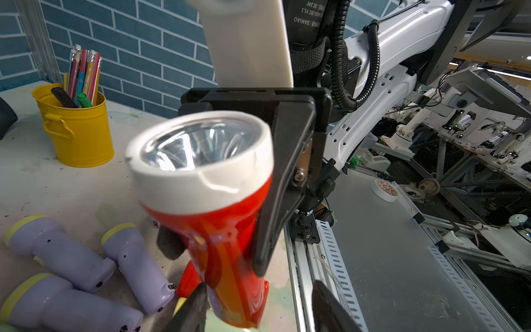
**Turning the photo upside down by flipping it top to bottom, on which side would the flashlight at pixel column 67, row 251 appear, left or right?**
left

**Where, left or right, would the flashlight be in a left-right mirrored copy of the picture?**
right

